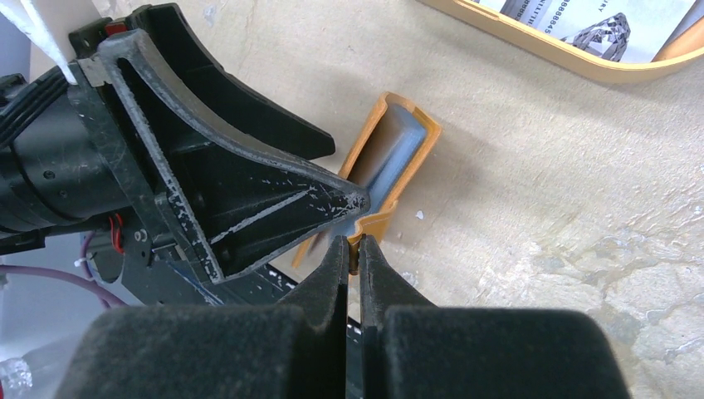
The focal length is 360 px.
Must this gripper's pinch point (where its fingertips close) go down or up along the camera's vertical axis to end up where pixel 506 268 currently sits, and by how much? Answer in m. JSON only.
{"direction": "down", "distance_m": 0.023}

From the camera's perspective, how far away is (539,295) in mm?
210

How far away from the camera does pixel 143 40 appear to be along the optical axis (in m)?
0.111

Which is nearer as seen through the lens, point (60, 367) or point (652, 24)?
point (652, 24)

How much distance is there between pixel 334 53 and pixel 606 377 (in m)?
0.261

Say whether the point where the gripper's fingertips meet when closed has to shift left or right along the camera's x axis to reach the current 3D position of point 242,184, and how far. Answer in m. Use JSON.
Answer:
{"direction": "left", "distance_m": 0.048}

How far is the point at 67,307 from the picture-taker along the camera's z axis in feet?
1.679

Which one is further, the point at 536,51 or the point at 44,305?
the point at 44,305

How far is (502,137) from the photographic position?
210 mm

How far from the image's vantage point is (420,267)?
0.244m

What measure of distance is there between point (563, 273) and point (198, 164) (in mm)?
196

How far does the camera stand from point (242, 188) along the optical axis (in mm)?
153

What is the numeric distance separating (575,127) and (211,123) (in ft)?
0.593

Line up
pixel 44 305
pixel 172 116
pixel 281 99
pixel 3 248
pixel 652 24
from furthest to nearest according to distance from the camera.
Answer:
pixel 44 305
pixel 3 248
pixel 281 99
pixel 652 24
pixel 172 116

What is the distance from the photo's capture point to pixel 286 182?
0.160m

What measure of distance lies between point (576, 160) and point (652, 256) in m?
0.061

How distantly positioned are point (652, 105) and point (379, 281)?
0.571 ft

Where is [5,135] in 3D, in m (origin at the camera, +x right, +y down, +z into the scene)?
(-0.136, -0.027, 0.137)

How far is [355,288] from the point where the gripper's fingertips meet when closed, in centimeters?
6.0

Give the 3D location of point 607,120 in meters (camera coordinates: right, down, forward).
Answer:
(0.128, -0.044, 0.184)

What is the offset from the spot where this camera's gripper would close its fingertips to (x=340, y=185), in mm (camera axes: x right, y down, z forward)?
(-7, -24, 20)

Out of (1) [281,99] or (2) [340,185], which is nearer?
(2) [340,185]

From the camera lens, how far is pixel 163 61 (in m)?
0.120

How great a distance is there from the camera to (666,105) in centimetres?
17.2

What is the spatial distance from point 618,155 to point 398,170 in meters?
0.115

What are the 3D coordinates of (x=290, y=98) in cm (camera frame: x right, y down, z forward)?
(-5.3, -8.3, 28.0)

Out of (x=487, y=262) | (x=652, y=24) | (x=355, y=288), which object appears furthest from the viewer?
(x=487, y=262)
